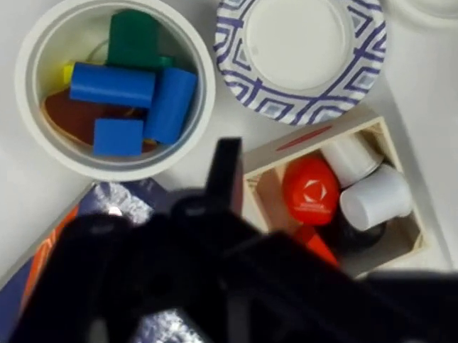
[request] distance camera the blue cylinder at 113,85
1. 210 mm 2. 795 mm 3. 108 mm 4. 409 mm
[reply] 4. 409 mm
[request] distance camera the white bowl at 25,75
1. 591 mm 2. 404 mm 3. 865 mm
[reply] 2. 404 mm
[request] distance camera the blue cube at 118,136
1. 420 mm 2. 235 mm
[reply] 1. 420 mm
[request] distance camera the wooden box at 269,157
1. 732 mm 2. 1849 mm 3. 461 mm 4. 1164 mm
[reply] 3. 461 mm
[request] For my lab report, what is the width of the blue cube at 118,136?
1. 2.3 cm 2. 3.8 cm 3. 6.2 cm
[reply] 2. 3.8 cm
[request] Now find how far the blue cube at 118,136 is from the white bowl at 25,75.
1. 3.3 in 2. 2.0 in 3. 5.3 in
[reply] 1. 3.3 in
